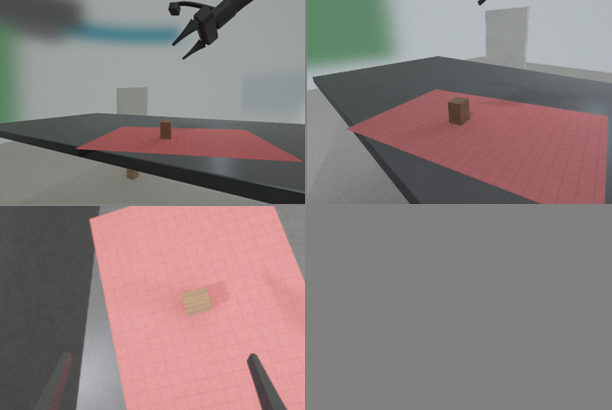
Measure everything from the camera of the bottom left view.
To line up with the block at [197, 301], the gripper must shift right.
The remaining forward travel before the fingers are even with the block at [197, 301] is 6.5 inches.
